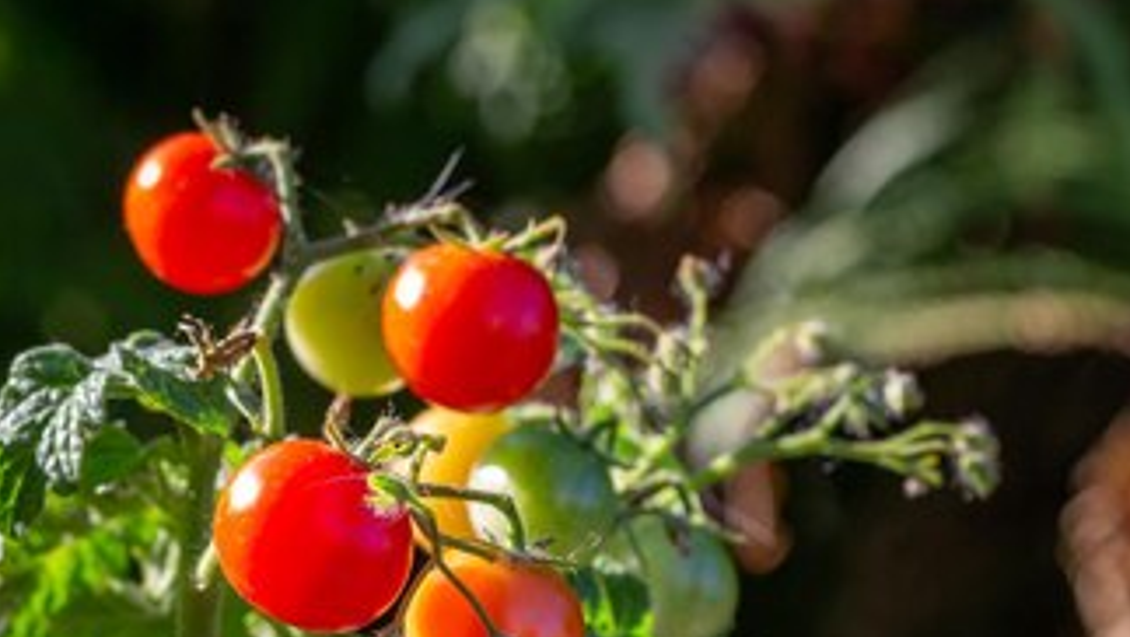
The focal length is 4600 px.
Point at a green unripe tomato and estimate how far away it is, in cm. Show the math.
Position in the image: (344, 323)
Edge pixels: (337, 257), (348, 393)
Size in pixels = √((348 − 337)² + (393 − 257)²) = 136 px
Actual size ≈ 1.9 cm
Depth = focal length × actual size ÷ size in pixels = 4600 × 1.9 ÷ 136 = 64.3 cm
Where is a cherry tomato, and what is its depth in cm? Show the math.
Position in the image: (313, 537)
Edge pixels: (236, 474), (390, 603)
Size in pixels = √((390 − 236)² + (603 − 474)²) = 201 px
Actual size ≈ 2.5 cm
Depth = focal length × actual size ÷ size in pixels = 4600 × 2.5 ÷ 201 = 57.2 cm
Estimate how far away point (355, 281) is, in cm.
64.7
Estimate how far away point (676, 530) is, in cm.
64.6
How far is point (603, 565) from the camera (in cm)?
63.7
